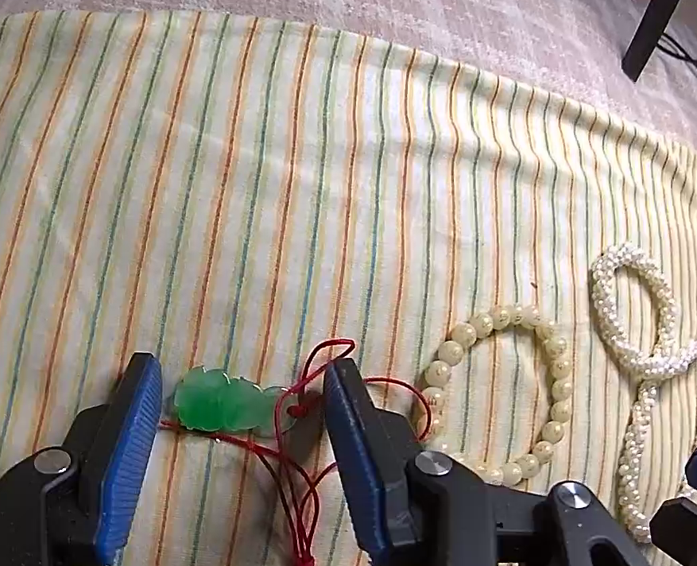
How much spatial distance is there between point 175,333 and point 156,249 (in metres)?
0.023

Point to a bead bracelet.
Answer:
(502, 403)

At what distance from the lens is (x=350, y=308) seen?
0.138 metres

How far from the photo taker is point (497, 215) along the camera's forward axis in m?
0.164

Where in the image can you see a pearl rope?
(642, 370)

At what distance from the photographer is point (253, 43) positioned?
5.76 inches

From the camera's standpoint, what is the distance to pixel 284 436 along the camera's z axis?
12.3cm

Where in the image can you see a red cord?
[300, 506]

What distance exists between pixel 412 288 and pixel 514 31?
145 millimetres

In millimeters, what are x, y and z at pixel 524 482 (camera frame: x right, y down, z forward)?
(61, 66, 147)

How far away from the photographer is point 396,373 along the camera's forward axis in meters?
0.139

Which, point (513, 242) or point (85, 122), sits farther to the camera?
point (513, 242)

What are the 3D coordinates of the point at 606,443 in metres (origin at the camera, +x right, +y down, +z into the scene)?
(0.101, 0.060, 0.161)

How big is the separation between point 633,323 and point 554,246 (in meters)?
0.054

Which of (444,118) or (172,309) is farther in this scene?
(444,118)

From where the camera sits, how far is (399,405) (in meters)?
0.137

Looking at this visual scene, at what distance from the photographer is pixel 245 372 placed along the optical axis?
0.405ft

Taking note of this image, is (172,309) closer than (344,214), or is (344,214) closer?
(172,309)

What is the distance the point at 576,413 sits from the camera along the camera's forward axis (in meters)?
0.159

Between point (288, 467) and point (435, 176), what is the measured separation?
0.100 m
